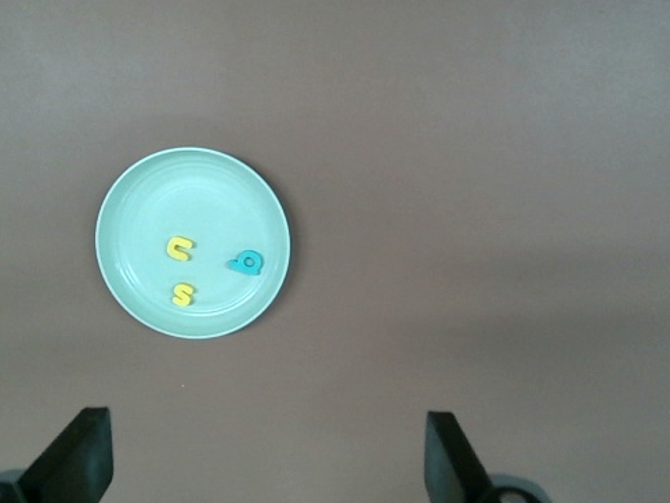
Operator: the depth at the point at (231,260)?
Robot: The depth is 0.563 m.
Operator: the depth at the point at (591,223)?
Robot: The depth is 0.573 m.
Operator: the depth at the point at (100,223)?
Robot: The depth is 0.529 m.
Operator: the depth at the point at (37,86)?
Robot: The depth is 0.525 m.
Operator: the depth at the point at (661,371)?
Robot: The depth is 0.608 m.
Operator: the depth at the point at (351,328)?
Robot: The depth is 0.587 m.
